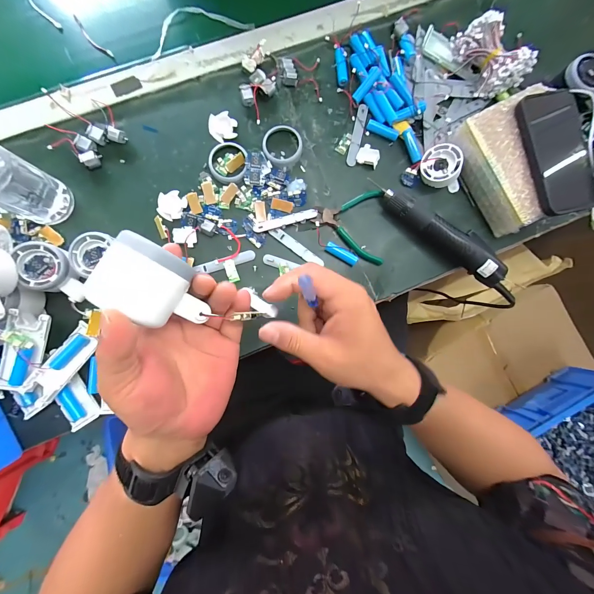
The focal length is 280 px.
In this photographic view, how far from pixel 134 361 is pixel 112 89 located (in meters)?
0.427

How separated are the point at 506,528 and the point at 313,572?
0.163 meters

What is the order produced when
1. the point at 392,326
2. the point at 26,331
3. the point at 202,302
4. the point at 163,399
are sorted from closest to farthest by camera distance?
the point at 163,399 < the point at 202,302 < the point at 26,331 < the point at 392,326

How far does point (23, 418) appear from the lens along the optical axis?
366mm

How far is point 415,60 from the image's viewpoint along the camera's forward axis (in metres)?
0.415

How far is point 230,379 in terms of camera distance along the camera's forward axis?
10.03 inches

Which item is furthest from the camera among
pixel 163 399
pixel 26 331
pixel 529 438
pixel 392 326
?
pixel 392 326

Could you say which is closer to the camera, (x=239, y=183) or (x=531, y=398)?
(x=239, y=183)

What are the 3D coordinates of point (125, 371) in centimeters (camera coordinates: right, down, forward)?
(-11.5, 5.0, 18.9)

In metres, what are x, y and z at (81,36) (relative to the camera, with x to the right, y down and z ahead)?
(-0.310, -0.373, 0.403)

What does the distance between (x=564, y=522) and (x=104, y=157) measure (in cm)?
65.5

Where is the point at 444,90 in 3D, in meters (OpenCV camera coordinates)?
(0.221, -0.311, 0.423)

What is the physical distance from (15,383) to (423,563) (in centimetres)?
46.8

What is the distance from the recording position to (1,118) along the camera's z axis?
15.57 inches

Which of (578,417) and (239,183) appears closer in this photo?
(239,183)

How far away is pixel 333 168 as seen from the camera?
1.397 feet

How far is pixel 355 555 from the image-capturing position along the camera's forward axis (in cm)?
20.7

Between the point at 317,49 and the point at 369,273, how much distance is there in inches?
13.56

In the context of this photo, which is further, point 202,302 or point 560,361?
point 560,361

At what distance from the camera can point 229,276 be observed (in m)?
0.402

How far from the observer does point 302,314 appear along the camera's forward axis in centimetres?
27.7

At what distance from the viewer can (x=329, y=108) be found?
427 mm

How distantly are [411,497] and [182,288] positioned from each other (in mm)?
281
